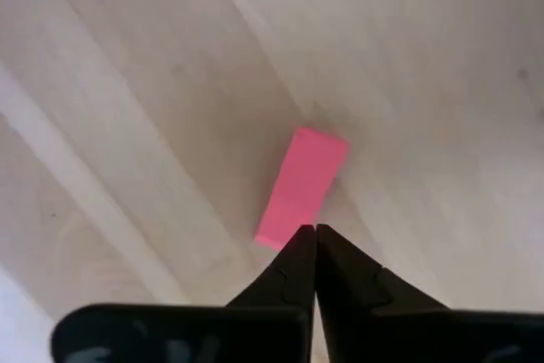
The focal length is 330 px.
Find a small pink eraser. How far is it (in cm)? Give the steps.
Location: (315, 155)
Edges: (278, 249), (324, 134)
Apparent size = √((324 − 278)² + (249 − 134)²) = 124 px
True size ≈ 4.9 cm
Distance from the camera = focal length × true size ÷ apparent size = 330 × 4.9 ÷ 124 = 13.0 cm
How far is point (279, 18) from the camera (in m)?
0.111
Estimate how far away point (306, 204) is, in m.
0.125
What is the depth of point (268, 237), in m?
0.129
